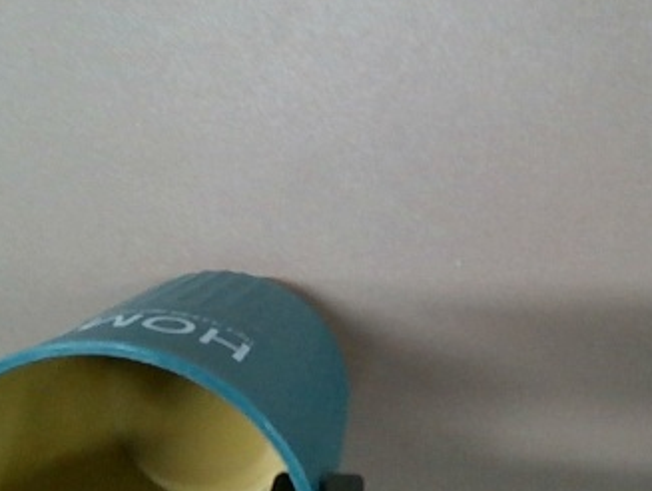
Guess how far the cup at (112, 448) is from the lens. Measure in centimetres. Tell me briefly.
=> Roughly 22.9 centimetres.
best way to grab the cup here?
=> Pinch the wall at the rim, gently.
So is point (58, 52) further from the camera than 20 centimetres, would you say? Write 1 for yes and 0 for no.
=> 1
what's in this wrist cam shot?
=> A cup with white lettering and a yellowish inside sits at the lower left against a plain pale surface, with dark gripper tips at the bottom edge.
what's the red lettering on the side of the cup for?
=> The lettering on the cup is white, not red.
